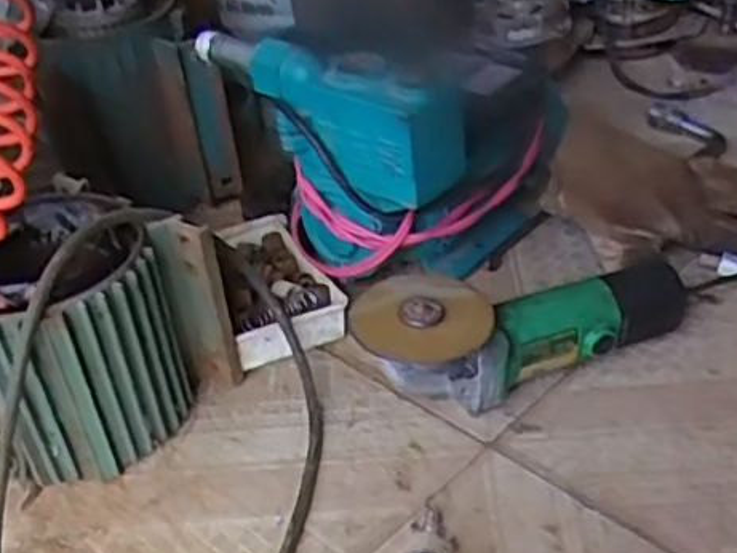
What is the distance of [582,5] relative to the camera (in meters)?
1.319

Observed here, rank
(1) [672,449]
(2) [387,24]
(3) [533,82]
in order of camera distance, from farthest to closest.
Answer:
1. (2) [387,24]
2. (3) [533,82]
3. (1) [672,449]

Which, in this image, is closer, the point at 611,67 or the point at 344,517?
the point at 344,517

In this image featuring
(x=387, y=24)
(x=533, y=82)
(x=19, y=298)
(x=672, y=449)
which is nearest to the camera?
(x=19, y=298)

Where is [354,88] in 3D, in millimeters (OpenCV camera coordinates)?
(-10, -136, 667)

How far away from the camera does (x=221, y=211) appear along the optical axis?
38.49 inches

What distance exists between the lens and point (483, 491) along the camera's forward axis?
0.630m

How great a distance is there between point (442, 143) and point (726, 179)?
1.174 ft

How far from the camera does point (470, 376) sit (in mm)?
654

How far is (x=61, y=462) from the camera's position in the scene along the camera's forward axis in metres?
0.654

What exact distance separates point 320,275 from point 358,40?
583 millimetres

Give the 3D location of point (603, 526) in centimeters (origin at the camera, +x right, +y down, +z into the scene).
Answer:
(15.8, 16.8, 60.1)

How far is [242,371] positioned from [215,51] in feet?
0.890

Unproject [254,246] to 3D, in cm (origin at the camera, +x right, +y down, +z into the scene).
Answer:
(-10.7, -2.8, 85.8)

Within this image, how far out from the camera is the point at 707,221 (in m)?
0.850

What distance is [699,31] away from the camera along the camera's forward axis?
1317mm

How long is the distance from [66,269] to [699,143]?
75.8 centimetres

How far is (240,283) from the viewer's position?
30.53 inches

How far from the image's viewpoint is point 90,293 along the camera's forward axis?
59.3 centimetres

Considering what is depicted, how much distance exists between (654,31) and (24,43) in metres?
0.905

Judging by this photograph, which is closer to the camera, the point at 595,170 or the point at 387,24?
the point at 595,170

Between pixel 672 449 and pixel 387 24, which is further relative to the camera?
pixel 387 24

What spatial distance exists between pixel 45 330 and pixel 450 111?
0.343 m
